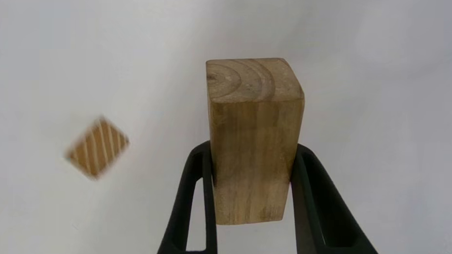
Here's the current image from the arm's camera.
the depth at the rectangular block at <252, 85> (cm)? Estimated at 9.9 centimeters.
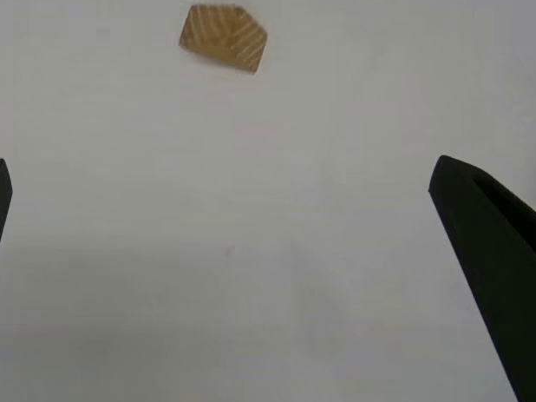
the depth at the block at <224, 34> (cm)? Estimated at 31.2 centimeters.
